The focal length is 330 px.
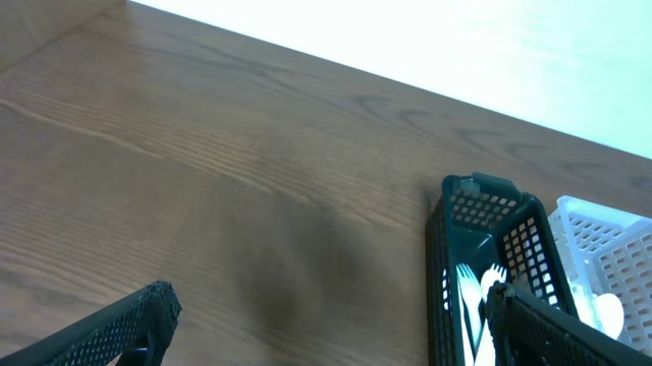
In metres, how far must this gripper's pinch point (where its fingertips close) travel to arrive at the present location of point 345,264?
0.31

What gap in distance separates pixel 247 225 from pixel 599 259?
1.567 ft

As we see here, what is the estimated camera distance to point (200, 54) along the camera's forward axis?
0.60 meters

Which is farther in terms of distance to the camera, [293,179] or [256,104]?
[256,104]

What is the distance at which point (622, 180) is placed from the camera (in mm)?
592

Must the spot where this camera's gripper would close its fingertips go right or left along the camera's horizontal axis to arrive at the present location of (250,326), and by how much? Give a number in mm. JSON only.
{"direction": "left", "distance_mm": 79}

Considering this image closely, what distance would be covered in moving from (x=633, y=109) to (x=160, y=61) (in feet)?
2.75

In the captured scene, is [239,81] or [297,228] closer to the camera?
[297,228]

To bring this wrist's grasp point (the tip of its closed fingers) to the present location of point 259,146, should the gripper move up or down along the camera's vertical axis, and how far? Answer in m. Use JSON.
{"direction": "up", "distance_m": 0.088}

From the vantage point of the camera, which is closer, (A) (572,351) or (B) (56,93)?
(A) (572,351)

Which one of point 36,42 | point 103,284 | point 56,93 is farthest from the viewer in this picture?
point 36,42

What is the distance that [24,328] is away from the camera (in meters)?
0.30

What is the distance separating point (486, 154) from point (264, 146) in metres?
0.38

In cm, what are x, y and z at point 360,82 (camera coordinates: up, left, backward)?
(19.2, -6.0, -62.9)

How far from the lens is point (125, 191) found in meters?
0.40

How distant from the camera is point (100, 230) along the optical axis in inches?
14.54

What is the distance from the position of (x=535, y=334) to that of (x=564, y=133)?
73.0 centimetres

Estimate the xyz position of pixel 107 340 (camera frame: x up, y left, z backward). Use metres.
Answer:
(-0.033, 0.047, -0.069)

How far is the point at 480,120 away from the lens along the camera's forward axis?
24.69 inches

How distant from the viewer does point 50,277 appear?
1.086ft

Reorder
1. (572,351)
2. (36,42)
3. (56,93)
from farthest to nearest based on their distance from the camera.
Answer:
1. (36,42)
2. (56,93)
3. (572,351)

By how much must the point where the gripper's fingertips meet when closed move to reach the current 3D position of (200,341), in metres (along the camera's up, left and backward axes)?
(-0.120, 0.124, -0.226)

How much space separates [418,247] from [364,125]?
22.9cm

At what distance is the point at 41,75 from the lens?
496mm

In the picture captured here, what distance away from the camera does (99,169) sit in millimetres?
416

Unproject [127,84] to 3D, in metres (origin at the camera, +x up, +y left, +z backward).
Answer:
(0.156, 0.316, -0.517)

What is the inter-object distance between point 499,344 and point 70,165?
497mm
